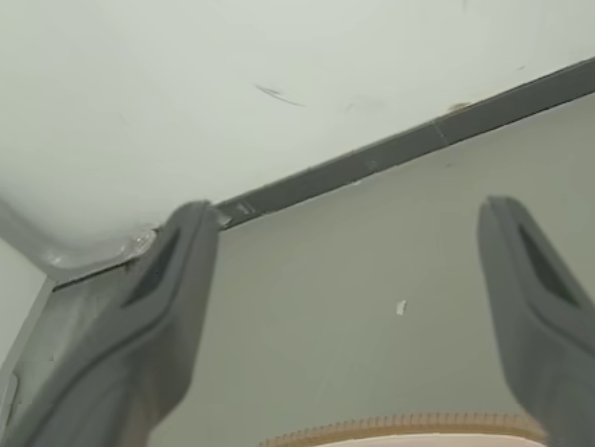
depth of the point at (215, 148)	36 in
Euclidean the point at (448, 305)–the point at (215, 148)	15 in
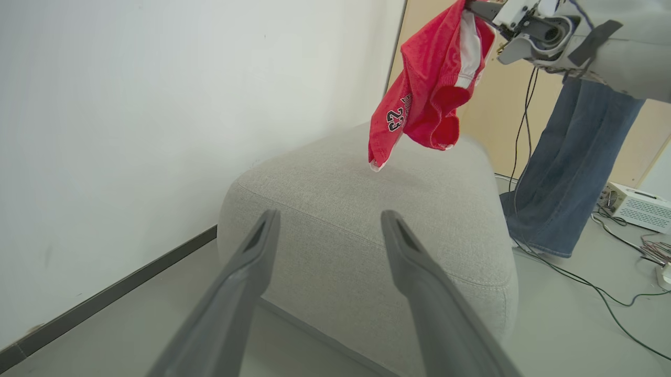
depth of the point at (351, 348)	17 in
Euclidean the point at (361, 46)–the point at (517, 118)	37 in
